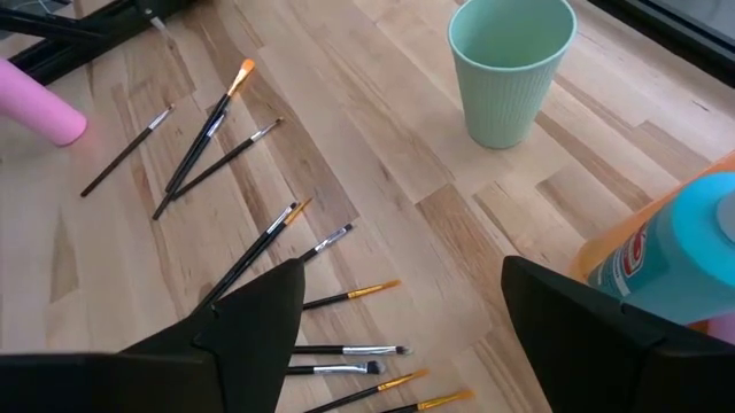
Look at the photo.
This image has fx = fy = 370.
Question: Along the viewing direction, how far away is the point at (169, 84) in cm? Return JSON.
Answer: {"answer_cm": 47.0}

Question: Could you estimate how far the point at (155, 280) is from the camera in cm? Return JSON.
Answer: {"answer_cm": 34.5}

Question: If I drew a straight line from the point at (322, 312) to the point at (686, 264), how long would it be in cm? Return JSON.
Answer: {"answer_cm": 23.5}

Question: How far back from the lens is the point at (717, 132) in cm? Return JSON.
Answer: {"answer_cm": 29.5}

